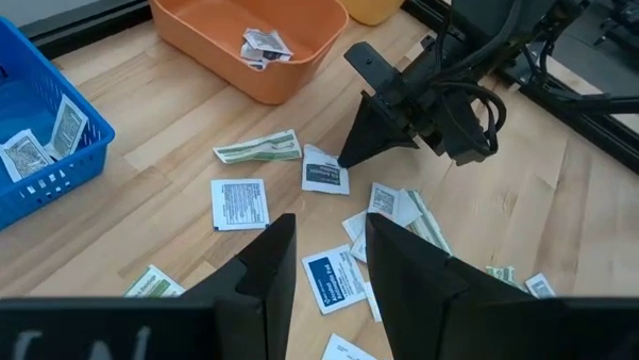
lateral/vertical alignment correction for the orange bin located at (207, 7)
Measure in centimetres.
Adjust 13.1 cm left and 10.2 cm up.
lateral/vertical alignment correction for the blue bin located at (14, 86)
Measure in centimetres.
Adjust 26.7 cm left and 2.3 cm up.
What forward advance puts the fingertips level with the orange bin located at (207, 7) in centimetres?
Estimated 38.5 cm.
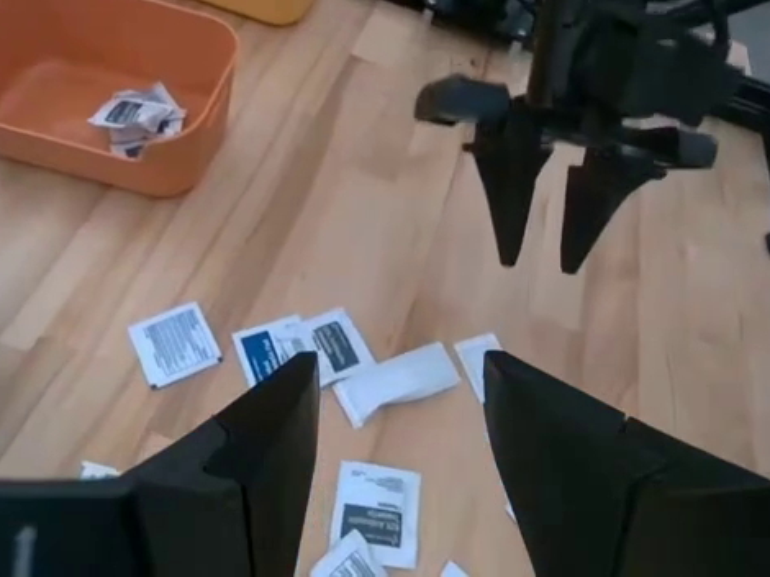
What forward advance puts the fingertips level with the white packet located at (415, 374) in centimetres?
Estimated 23.5 cm.
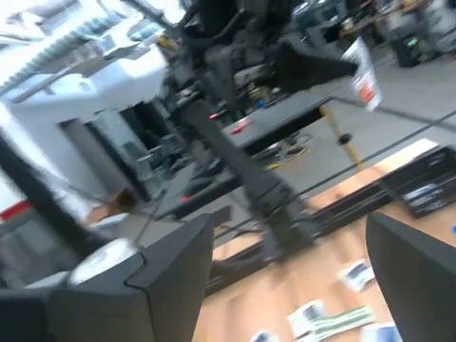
What forward advance puts the fingertips level with the white packet located at (355, 275) in centimetres?
Estimated 31.0 cm.
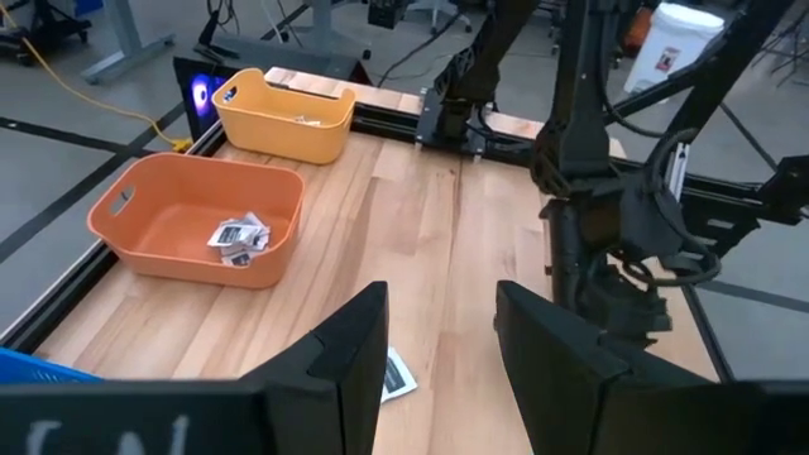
What forward advance puts the fingertips level with the blue plastic basket located at (23, 370) in centimetres?
Estimated 17.8 cm.
